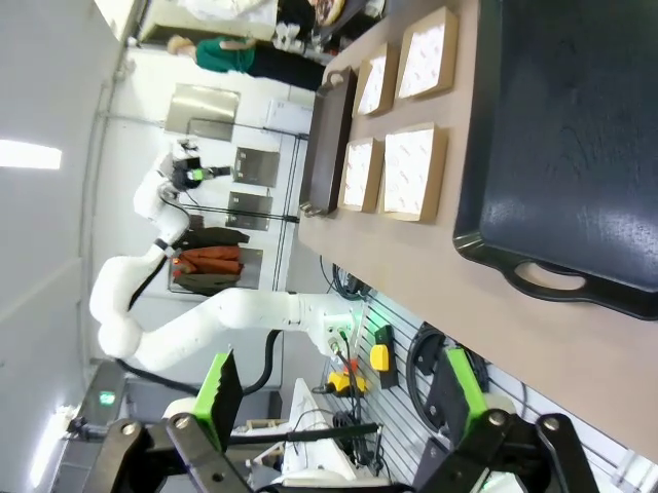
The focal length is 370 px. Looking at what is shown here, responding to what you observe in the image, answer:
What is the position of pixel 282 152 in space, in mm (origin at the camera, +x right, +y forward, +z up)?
(-554, 4240, 1193)

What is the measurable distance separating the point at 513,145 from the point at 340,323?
755 millimetres

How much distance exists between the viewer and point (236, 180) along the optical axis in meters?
4.117

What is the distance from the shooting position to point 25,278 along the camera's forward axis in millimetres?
2161

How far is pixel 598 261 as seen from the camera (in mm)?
270

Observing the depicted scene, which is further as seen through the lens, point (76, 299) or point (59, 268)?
point (76, 299)

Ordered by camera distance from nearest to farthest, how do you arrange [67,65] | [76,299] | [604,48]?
[604,48] < [67,65] < [76,299]

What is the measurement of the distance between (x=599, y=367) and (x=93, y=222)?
4443mm

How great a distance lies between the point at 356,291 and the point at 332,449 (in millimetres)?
466

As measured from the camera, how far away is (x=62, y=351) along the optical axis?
9.721 ft

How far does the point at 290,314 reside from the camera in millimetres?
1020

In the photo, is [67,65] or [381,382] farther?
[67,65]

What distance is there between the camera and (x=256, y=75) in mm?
2643

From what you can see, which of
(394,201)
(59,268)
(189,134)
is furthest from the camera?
(189,134)

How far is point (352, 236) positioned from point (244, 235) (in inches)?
137.87

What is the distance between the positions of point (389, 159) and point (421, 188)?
0.362 ft

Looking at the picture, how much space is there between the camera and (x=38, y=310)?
7.962 ft

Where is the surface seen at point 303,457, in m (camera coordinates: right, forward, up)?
(-0.088, 1.149, -0.697)

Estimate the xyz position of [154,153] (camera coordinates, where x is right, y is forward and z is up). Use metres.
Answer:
(-1.948, 3.747, 1.124)

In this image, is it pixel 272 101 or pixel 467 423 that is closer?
pixel 467 423

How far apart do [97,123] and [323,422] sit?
376.3 centimetres

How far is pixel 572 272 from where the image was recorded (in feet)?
0.978

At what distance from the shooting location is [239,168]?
13.466ft
